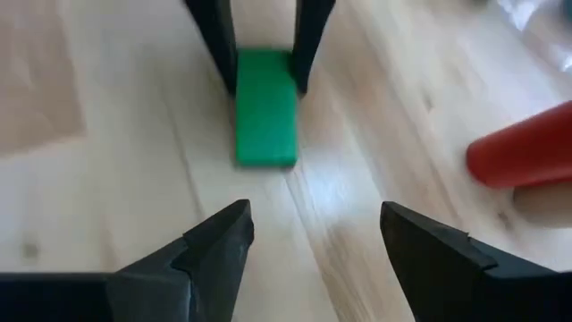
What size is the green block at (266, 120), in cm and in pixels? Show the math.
Real size: about 6.0 cm
Opposite edges: (266, 49), (266, 165)
Size in the image = 165 - 49 = 116 px
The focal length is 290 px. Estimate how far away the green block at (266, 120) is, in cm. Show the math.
Distance = focal length * real size / size in the image = 290 * 6.0 / 116 = 15.0 cm
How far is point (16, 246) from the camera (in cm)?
13.4
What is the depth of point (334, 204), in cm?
15.0
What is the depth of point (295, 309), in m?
0.14
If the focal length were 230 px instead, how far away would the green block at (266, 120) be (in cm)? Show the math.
Distance = focal length * real size / size in the image = 230 * 6.0 / 116 = 11.9 cm
